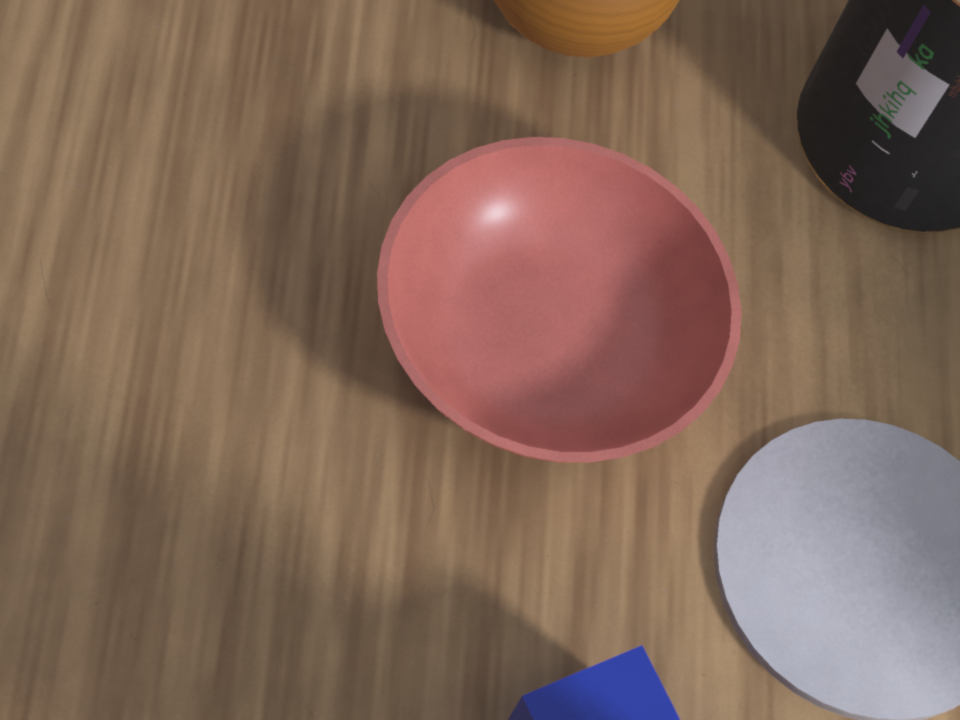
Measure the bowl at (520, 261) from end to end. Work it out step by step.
True size ≈ 10.6 cm
Opposite edges: (432, 173), (685, 426)
Size in the image = √((685 − 432)² + (426 − 173)²) = 358 px
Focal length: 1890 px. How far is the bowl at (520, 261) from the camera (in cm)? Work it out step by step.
Distance = focal length × true size / size in the image = 1890 × 10.6 / 358 = 56.0 cm
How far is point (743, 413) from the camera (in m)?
0.57
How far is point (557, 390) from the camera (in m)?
0.56
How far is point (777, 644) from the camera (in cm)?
53.1
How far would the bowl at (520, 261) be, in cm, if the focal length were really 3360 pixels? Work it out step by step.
Distance = focal length × true size / size in the image = 3360 × 10.6 / 358 = 99.5 cm
